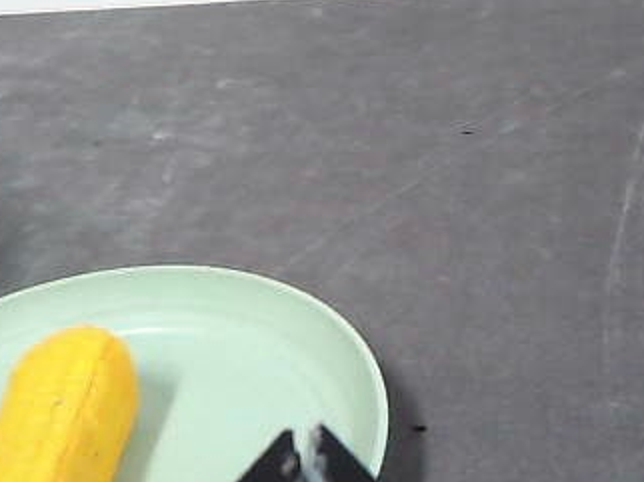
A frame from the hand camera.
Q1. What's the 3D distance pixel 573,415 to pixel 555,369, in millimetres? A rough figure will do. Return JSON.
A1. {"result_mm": 24}

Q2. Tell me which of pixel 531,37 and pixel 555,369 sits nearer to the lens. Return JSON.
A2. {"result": "pixel 555,369"}

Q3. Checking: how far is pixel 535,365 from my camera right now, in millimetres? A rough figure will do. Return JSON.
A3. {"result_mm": 332}

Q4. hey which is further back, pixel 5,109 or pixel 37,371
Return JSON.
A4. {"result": "pixel 5,109"}

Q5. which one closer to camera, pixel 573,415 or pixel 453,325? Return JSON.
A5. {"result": "pixel 573,415"}

